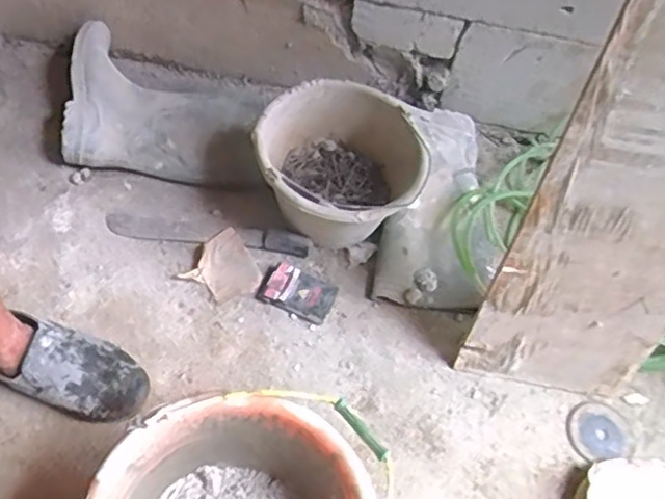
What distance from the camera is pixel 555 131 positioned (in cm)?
118.3

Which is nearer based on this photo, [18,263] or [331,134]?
[18,263]

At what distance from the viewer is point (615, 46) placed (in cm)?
61.7

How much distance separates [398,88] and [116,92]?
0.481 meters

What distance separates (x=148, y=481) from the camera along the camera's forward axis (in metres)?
0.713

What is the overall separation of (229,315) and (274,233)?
14.8 centimetres

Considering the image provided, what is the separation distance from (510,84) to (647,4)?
0.542 m

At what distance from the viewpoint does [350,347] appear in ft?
3.152

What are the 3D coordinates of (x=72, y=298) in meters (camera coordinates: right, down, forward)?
(-0.378, 0.072, 0.951)

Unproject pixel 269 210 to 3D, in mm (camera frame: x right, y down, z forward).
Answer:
(-99, -61, 1052)

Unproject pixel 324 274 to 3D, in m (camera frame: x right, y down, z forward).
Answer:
(-0.012, 0.038, 1.010)

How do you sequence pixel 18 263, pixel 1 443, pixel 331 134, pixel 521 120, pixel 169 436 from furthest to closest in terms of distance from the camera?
pixel 521 120
pixel 331 134
pixel 18 263
pixel 1 443
pixel 169 436

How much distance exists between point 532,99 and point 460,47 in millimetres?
160

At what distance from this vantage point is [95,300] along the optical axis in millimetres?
953

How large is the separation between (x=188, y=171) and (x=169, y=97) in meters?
0.152

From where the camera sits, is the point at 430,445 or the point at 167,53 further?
the point at 167,53

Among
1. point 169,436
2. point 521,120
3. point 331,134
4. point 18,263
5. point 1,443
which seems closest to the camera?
point 169,436

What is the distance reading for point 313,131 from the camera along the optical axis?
1.064m

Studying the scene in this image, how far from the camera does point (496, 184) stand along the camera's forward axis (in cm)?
111.4

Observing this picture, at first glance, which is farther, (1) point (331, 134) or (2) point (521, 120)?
(2) point (521, 120)

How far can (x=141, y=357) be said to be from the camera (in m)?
0.916

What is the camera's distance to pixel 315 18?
109.3cm

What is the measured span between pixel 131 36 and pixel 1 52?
0.824 ft
